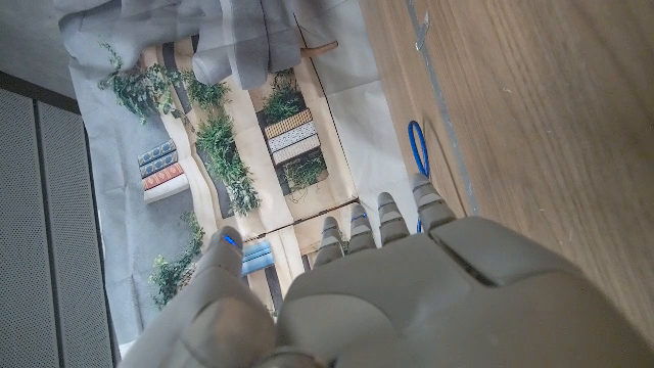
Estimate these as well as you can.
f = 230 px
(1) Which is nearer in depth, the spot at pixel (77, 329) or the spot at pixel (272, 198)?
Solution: the spot at pixel (272, 198)
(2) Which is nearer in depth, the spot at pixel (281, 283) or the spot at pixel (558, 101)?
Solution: the spot at pixel (558, 101)
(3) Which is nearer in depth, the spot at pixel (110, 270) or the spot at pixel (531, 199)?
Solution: the spot at pixel (531, 199)
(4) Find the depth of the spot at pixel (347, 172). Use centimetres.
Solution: about 57.6 cm
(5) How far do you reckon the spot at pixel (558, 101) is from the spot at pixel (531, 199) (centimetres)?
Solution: about 6.9 cm
